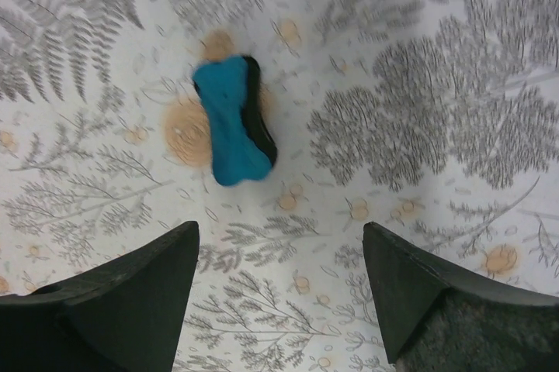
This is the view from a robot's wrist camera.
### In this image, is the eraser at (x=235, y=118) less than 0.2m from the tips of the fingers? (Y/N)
Y

